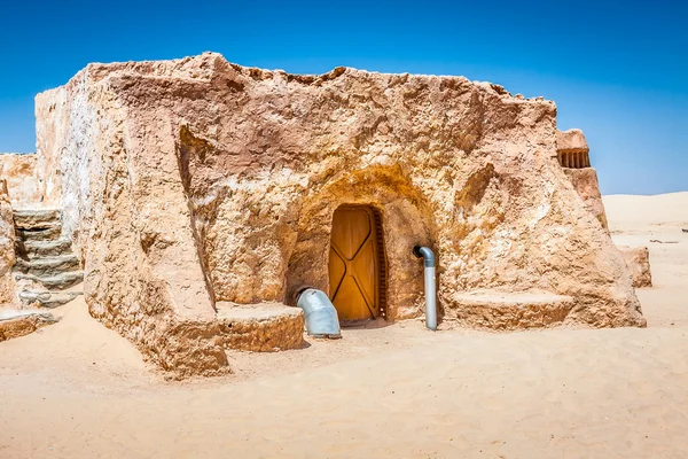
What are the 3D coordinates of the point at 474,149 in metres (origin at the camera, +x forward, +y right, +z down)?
(9.75, 1.96, -1.20)

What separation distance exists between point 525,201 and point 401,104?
2.40 metres

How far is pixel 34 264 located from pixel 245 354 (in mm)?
3097

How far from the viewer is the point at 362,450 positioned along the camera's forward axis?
4.63m

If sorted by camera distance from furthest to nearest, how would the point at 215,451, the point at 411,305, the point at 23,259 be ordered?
1. the point at 411,305
2. the point at 23,259
3. the point at 215,451

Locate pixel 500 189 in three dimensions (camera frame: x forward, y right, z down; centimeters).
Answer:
(984, 238, -60)

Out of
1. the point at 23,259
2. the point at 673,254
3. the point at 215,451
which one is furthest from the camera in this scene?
the point at 673,254

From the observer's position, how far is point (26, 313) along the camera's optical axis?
7.40 m

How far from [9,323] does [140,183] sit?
214cm

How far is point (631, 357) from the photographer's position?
22.5 ft

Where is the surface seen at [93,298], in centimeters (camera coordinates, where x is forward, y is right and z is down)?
(771, -298, 82)

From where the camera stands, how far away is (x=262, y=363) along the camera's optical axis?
23.0 feet

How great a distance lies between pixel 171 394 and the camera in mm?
5820

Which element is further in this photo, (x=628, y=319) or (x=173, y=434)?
(x=628, y=319)

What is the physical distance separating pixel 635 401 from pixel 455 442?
1.98 metres

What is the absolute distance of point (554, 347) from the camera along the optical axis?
7312mm

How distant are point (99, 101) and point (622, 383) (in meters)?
6.58

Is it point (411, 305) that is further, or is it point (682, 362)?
point (411, 305)

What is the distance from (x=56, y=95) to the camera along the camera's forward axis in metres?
9.88

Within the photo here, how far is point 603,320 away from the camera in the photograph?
28.6 ft

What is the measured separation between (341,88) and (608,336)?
470cm

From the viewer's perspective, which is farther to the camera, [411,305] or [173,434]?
[411,305]

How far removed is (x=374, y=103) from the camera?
30.0ft
